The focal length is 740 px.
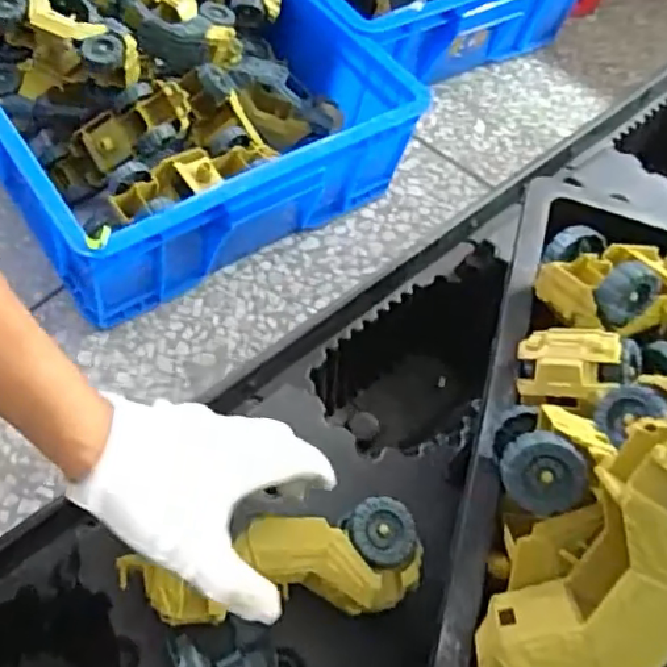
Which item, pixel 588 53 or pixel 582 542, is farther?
pixel 588 53

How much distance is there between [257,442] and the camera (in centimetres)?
40.8

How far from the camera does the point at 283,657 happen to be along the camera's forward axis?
0.459 metres

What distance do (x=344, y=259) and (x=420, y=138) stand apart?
20.7cm

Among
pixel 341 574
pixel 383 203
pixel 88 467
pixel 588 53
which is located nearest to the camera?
pixel 88 467

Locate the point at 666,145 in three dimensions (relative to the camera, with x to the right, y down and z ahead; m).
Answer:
(0.353, -0.210, 0.869)

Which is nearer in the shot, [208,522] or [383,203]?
[208,522]

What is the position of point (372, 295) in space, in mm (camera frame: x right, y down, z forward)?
(27, -33, 609)

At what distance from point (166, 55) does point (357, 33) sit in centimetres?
19.9

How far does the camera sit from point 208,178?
63.4cm

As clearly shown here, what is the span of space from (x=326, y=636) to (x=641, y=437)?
22.1 cm

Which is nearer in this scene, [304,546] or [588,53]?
[304,546]

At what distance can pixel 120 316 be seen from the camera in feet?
2.203

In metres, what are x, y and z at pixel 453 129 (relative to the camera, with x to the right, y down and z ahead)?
(0.134, -0.242, 0.887)

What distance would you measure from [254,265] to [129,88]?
0.210 m

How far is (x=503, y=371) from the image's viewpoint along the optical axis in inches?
18.88

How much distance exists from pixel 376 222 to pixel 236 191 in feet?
0.707

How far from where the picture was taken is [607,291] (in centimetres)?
46.6

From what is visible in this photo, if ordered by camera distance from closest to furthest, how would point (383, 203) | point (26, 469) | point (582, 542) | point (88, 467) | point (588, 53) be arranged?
point (88, 467), point (582, 542), point (26, 469), point (383, 203), point (588, 53)

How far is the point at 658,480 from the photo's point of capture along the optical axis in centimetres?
35.1

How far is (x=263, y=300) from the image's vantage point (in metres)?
0.717

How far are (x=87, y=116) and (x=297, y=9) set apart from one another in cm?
26.5

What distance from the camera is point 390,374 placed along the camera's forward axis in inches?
27.34
